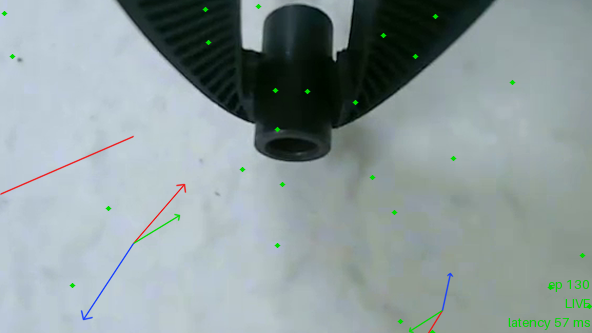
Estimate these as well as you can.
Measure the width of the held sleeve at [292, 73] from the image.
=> 1.9 centimeters
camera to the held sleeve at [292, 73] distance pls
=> 11.6 centimeters
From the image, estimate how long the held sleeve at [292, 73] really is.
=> 4.1 centimeters
